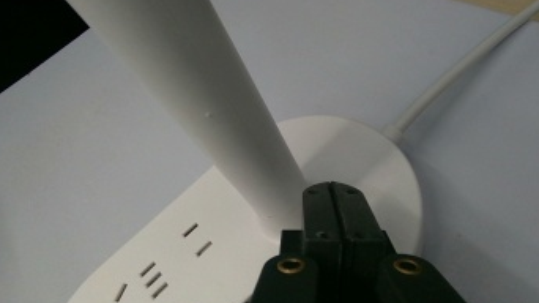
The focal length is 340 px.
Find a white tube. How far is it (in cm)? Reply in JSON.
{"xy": [163, 30], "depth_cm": 6.5}
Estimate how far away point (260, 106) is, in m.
0.09
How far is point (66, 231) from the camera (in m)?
0.22
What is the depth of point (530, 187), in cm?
14.7
